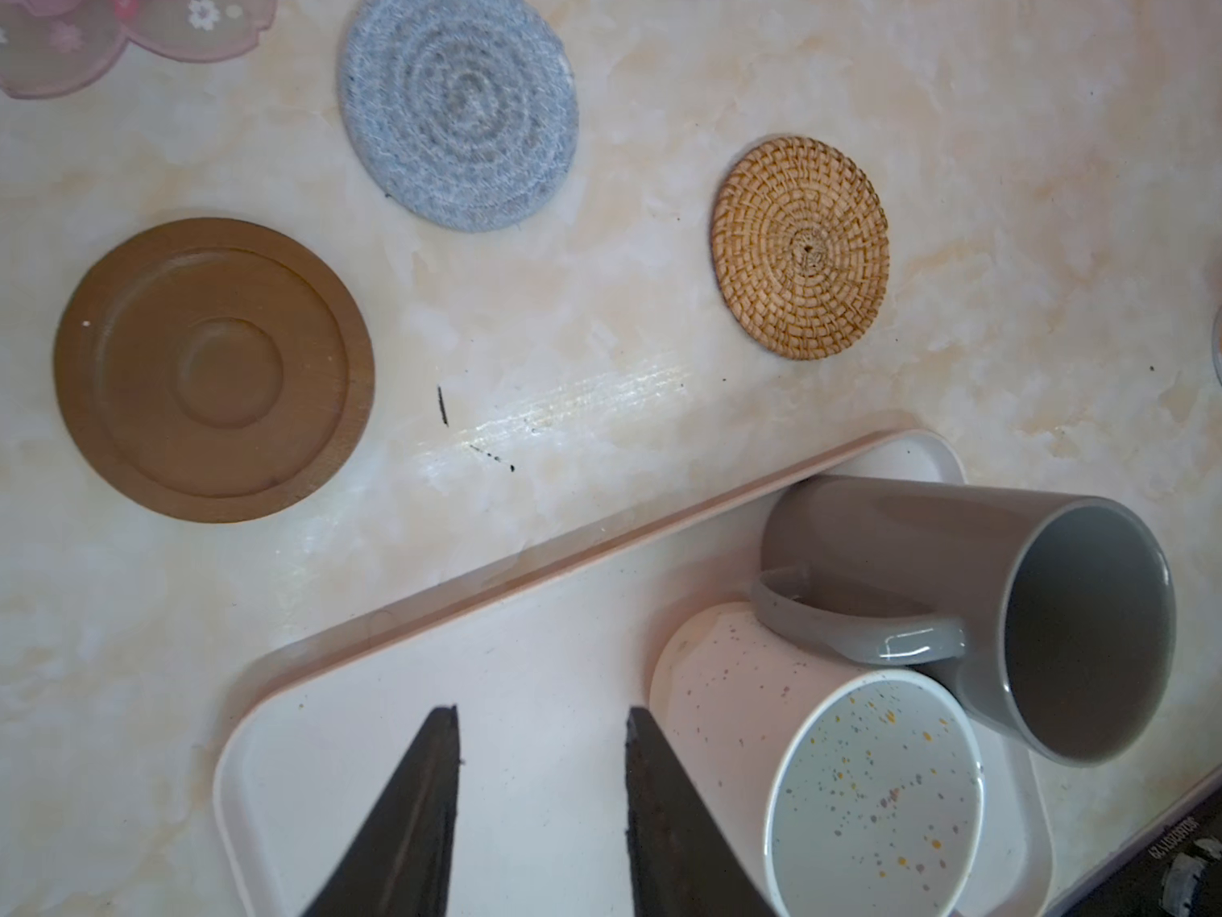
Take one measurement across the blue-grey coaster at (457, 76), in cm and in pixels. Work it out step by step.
True span ≈ 10.3 cm
Endpoints: (343, 115), (571, 77)
Span in pixels = √((571 − 343)² + (115 − 77)²) = 231 px
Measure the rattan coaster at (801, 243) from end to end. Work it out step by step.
True span ≈ 10.8 cm
Endpoints: (800, 138), (800, 358)
Span in pixels = 358 − 138 = 220 px
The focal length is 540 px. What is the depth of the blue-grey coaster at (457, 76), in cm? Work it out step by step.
Depth = focal length × true span / span in pixels = 540 × 10.3 / 231 = 24.1 cm
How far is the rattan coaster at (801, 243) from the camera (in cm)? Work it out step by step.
Depth = focal length × true span / span in pixels = 540 × 10.8 / 220 = 26.5 cm
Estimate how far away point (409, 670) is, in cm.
22.9
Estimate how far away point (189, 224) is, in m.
0.204
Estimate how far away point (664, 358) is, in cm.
26.5
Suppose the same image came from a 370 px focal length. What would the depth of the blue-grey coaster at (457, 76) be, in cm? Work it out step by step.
Depth = focal length × true span / span in pixels = 370 × 10.3 / 231 = 16.5 cm
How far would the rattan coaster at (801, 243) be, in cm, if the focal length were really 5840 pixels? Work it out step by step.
Depth = focal length × true span / span in pixels = 5840 × 10.8 / 220 = 286.7 cm
